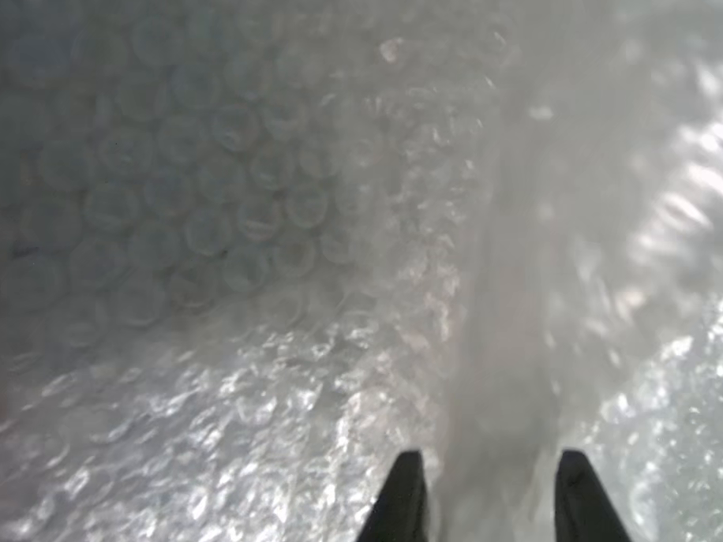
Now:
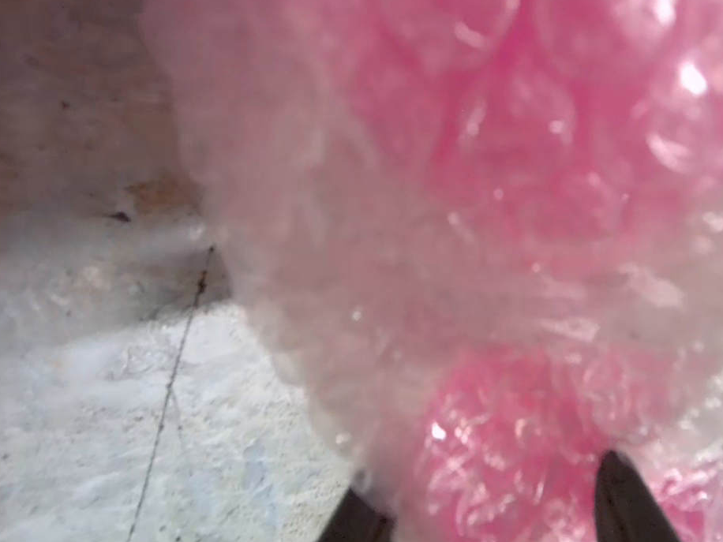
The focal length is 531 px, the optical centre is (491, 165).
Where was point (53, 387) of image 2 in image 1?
out of view
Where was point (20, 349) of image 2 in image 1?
out of view
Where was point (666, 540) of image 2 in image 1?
on the gripper
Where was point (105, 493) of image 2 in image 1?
out of view
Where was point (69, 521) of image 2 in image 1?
out of view
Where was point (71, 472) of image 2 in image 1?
out of view
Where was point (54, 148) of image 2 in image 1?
out of view
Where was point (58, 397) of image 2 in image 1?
out of view
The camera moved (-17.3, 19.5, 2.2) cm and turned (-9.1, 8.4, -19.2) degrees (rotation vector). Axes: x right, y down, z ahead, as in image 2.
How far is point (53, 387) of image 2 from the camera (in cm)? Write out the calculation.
In image 1: out of view, so can't triangulate
Depth by eye ≈ 9.7 cm
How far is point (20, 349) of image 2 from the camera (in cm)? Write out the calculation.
In image 1: out of view, so can't triangulate
Depth by eye ≈ 9.2 cm
